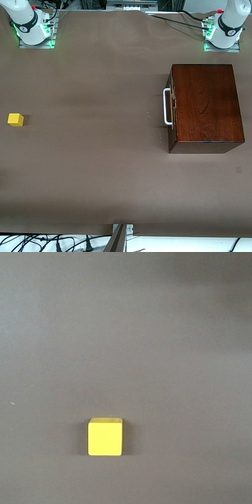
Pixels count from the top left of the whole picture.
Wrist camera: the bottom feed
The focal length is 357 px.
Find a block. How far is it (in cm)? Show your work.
Position in the image: (105, 436)
Opposite edges: (105, 417), (105, 455)
Apparent size = 455 - 417 = 38 px
Physical size ~ 5.6 cm
Distance from the camera = focal length * physical size / apparent size = 357 * 5.6 / 38 = 52.6 cm
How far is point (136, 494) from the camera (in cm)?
58.6
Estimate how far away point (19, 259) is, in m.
0.53
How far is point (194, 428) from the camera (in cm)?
56.7
